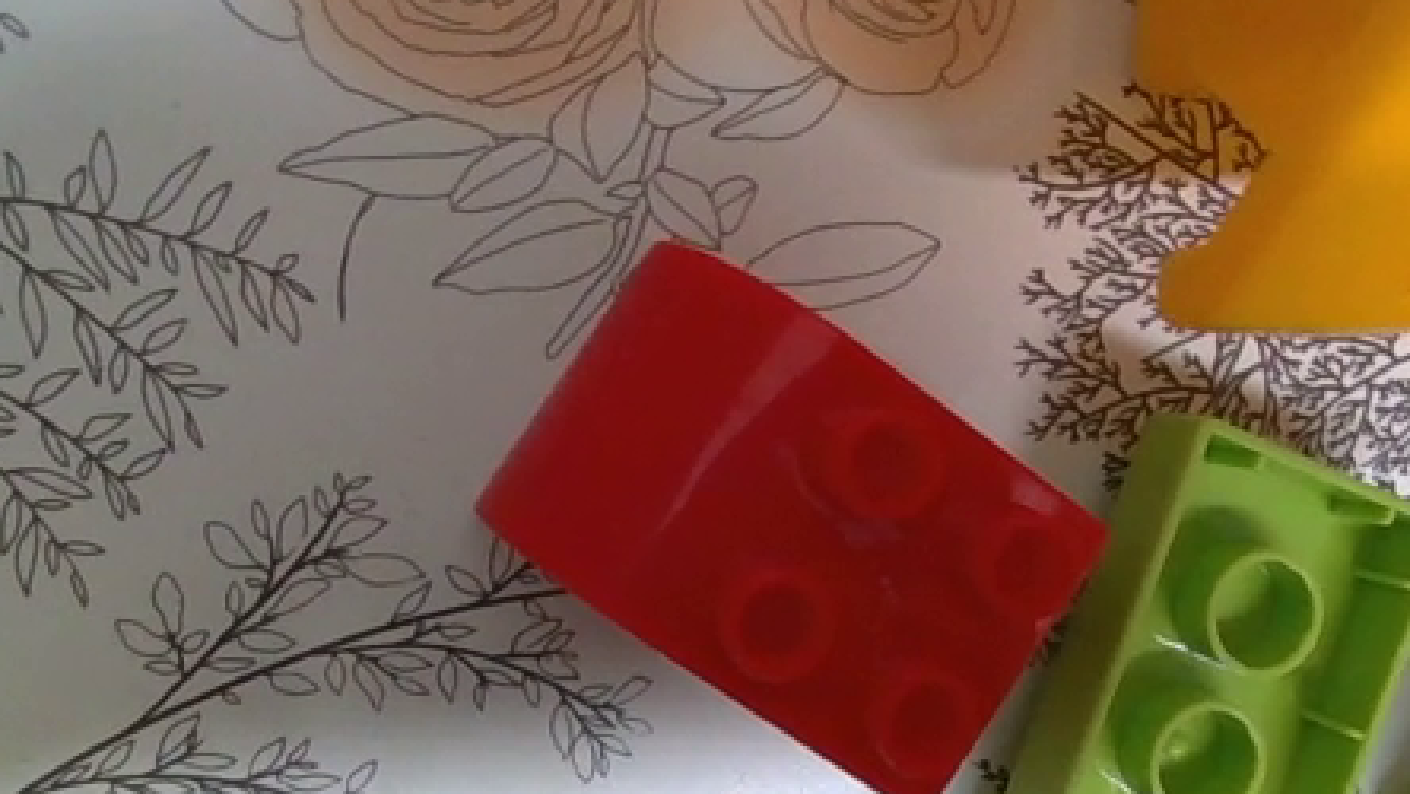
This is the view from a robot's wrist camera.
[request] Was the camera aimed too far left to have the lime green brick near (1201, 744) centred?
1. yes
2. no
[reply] 1. yes
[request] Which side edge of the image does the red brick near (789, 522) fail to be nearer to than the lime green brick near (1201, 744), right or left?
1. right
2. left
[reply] 1. right
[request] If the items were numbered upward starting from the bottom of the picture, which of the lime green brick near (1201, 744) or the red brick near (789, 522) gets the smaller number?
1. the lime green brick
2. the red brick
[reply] 1. the lime green brick
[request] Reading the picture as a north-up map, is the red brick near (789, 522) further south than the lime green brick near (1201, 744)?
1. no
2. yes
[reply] 1. no
